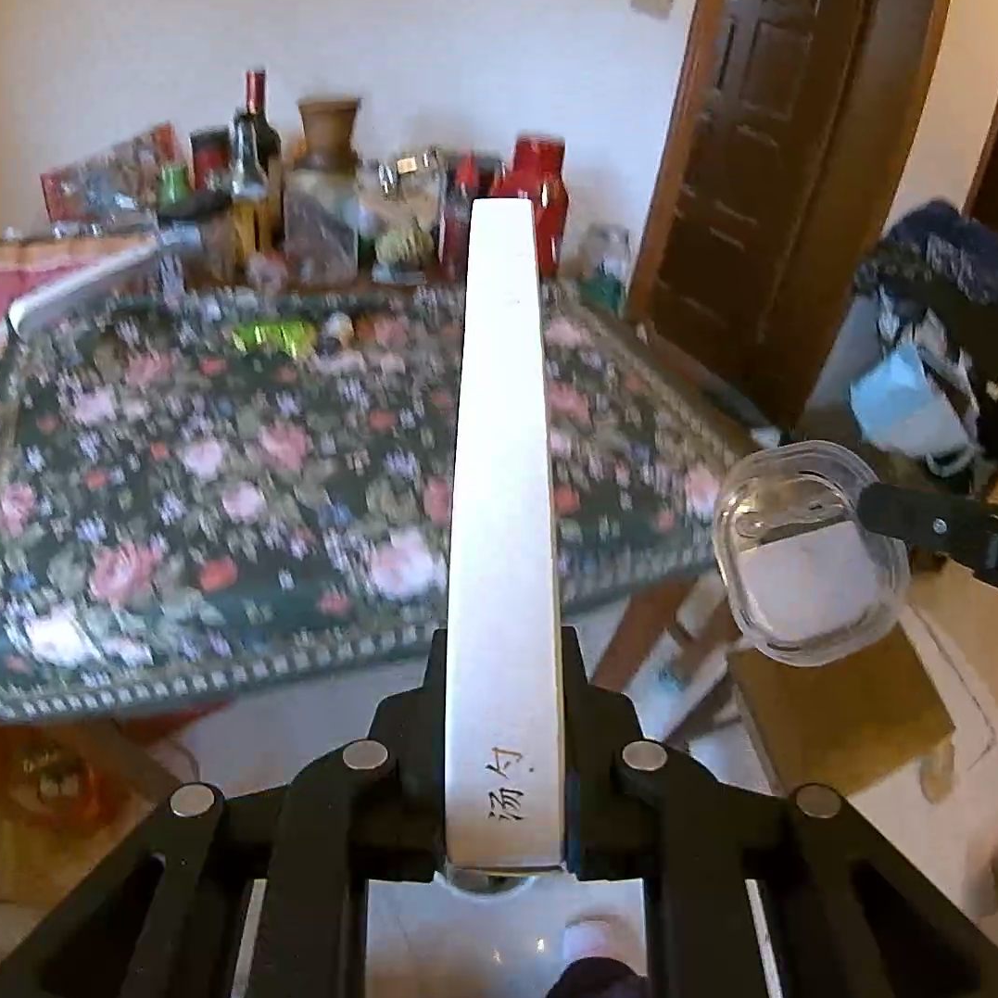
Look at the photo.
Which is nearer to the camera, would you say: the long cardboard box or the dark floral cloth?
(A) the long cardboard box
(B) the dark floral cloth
(A) the long cardboard box

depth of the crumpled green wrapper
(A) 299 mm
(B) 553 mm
(B) 553 mm

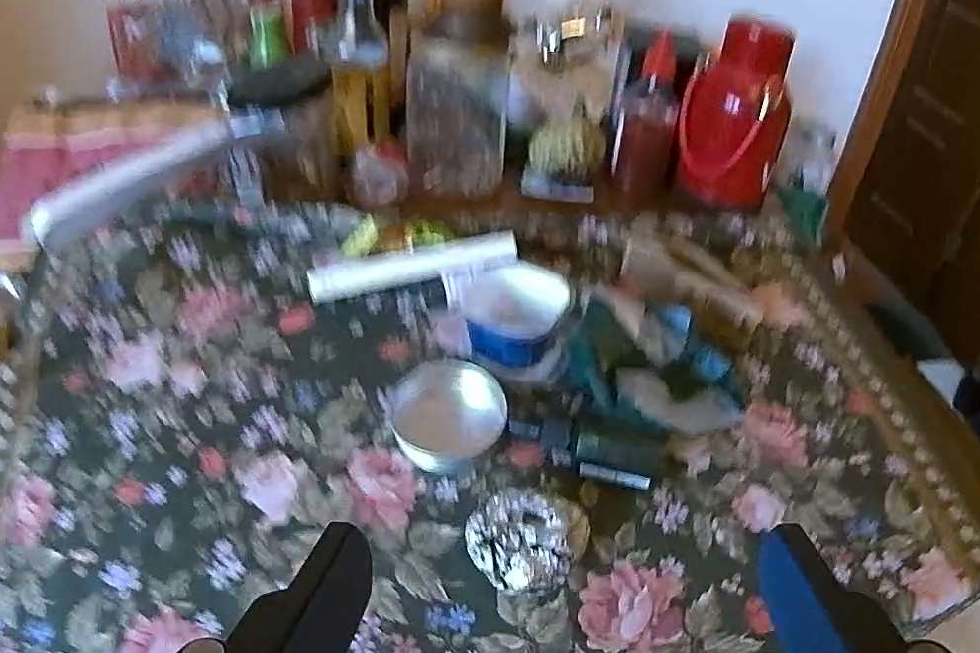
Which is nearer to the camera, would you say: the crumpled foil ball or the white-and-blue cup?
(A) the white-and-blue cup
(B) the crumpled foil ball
(B) the crumpled foil ball

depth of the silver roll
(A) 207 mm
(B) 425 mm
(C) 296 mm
(B) 425 mm

